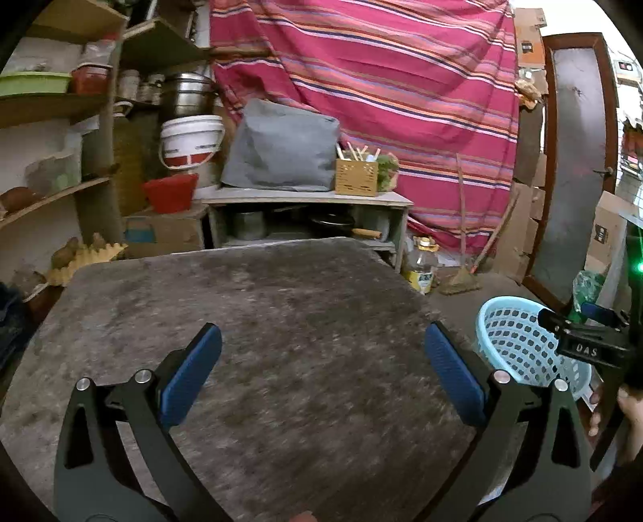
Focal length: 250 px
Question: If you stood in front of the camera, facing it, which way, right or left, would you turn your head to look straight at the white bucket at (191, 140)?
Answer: Right

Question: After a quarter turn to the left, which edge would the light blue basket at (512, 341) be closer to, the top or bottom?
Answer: Top

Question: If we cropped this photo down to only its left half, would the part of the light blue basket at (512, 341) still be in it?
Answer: No

